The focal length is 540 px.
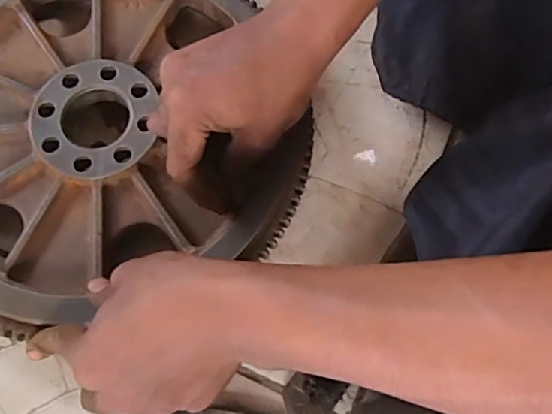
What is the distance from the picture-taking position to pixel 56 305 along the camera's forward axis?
0.356 meters

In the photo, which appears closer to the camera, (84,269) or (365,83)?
(84,269)

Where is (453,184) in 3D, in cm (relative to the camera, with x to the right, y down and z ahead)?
(11.7, -1.5, 36.2)

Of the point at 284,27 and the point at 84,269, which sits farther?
the point at 84,269

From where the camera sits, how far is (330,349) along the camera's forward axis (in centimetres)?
23.8

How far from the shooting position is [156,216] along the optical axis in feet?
1.272

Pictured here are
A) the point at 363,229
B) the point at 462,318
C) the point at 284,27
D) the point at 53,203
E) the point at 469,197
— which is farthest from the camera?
the point at 363,229

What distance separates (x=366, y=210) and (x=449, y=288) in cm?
21.3

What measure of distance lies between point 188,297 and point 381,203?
0.221 metres

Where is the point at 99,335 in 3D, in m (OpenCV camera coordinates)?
(-0.091, 0.066, 0.282)

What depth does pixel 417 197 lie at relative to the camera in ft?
1.222

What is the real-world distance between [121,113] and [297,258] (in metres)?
0.185

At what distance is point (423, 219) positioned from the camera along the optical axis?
0.357m

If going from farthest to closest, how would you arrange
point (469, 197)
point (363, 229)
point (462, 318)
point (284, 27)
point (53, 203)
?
point (363, 229) > point (53, 203) > point (469, 197) > point (284, 27) > point (462, 318)

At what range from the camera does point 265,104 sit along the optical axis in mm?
323

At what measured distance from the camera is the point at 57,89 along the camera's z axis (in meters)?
0.406

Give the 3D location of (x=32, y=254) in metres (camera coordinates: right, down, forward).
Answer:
(-0.169, 0.033, 0.374)

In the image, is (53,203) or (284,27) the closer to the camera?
(284,27)

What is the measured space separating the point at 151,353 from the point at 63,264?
13.4cm

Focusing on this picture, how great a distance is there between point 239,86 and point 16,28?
24.0 cm

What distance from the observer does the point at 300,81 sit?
325mm

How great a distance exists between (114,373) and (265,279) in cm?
10.0

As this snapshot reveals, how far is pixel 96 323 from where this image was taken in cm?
28.4
